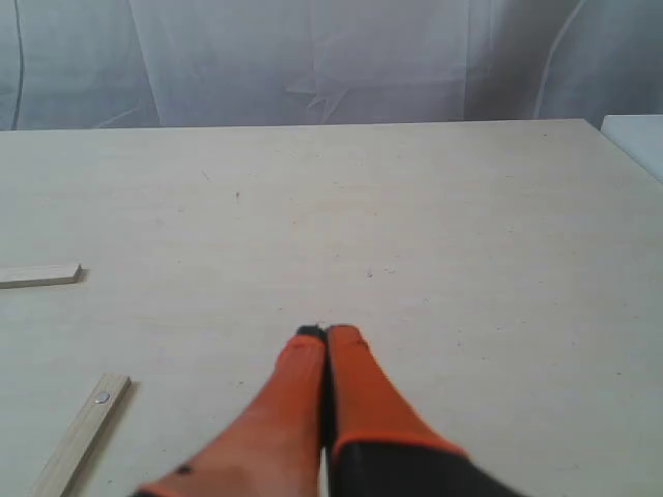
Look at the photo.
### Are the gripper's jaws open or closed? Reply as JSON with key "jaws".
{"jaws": "closed"}

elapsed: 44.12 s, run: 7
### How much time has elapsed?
The elapsed time is 44.12 s.

### Estimate depth: the spot at (477, 261).
43.1 cm

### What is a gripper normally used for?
It is normally used for grasping and holding objects.

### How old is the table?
I can't tell the table's age from a photo.

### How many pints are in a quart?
Two pints

